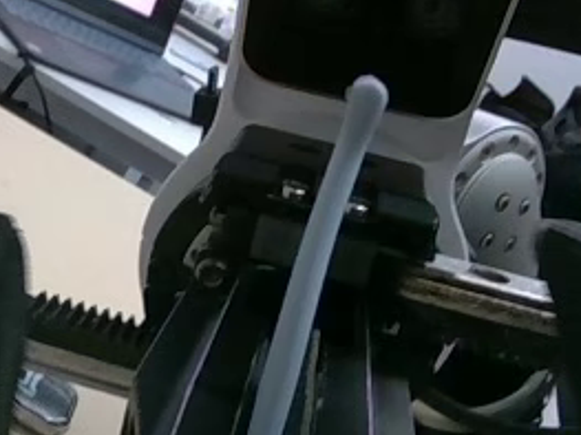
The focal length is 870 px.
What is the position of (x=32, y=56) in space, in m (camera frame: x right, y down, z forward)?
(-0.293, -0.182, 0.945)

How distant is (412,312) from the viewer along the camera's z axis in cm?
14.1

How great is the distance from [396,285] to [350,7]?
1.79 inches

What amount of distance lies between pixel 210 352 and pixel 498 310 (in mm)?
50

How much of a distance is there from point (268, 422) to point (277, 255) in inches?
1.75

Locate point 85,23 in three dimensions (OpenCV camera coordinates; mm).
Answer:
(-296, -278, 1206)

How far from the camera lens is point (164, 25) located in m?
1.28

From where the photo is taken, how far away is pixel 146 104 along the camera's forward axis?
1.06m

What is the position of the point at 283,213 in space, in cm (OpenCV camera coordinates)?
(-0.2, -0.1, 14.0)

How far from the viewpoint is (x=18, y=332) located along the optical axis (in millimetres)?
83

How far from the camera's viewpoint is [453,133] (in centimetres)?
14.9

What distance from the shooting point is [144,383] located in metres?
0.11

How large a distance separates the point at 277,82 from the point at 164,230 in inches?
1.53

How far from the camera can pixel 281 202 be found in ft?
0.46

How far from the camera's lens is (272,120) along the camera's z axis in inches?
6.00

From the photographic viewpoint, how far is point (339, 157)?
0.12 meters
